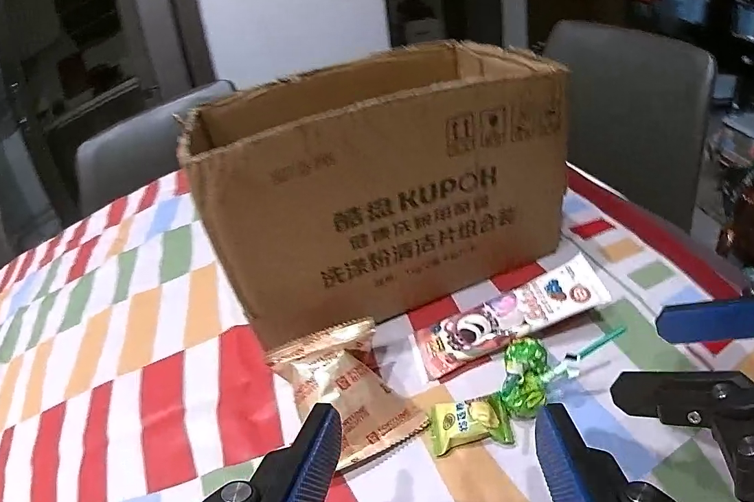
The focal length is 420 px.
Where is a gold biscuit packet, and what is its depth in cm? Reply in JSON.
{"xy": [323, 365], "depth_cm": 21.6}
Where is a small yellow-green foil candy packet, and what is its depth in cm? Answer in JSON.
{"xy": [467, 421], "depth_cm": 21.4}
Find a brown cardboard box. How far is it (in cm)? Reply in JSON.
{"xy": [372, 186], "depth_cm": 21.6}
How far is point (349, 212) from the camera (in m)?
0.22
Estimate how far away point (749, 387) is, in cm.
10.3
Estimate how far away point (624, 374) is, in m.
0.14
